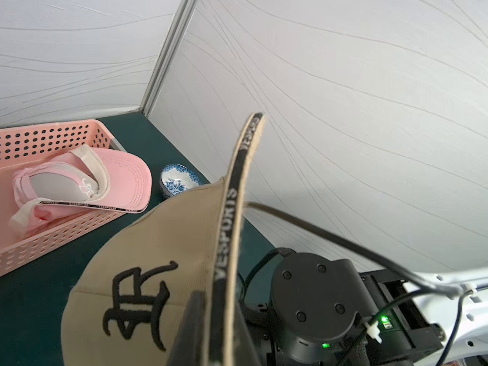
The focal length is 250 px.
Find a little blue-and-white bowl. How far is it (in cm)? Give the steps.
Location: (179, 181)
Opposite edges: (160, 184), (192, 171)
Size in the image = sqrt((192 - 160)^2 + (184 - 171)^2) = 35 px
Physical size: about 9.3 cm
Distance from the camera = focal length * physical size / size in the image = 250 * 9.3 / 35 = 66.4 cm
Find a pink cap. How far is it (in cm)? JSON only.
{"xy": [127, 181], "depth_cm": 47.8}
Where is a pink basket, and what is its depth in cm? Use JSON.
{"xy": [16, 143], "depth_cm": 45.8}
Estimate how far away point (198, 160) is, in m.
0.84
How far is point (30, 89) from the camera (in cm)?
53.7
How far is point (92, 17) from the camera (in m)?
0.54
